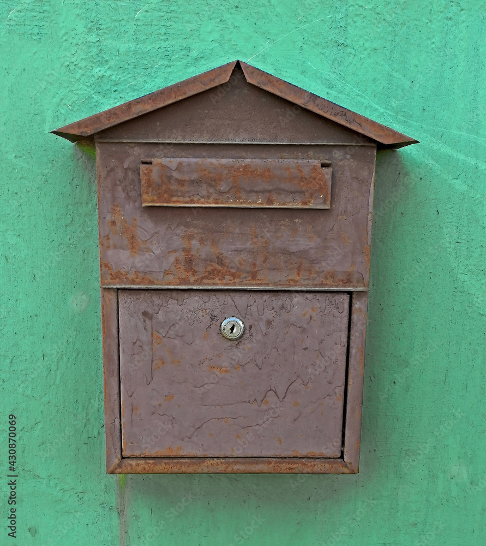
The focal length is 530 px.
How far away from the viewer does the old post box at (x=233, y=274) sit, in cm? approximately 45.6 cm
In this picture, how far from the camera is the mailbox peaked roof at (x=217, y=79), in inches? approximately 17.0 in
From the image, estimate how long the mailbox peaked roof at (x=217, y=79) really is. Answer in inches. approximately 11.8 in
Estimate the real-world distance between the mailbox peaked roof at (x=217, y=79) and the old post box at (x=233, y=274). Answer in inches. approximately 6.3 in
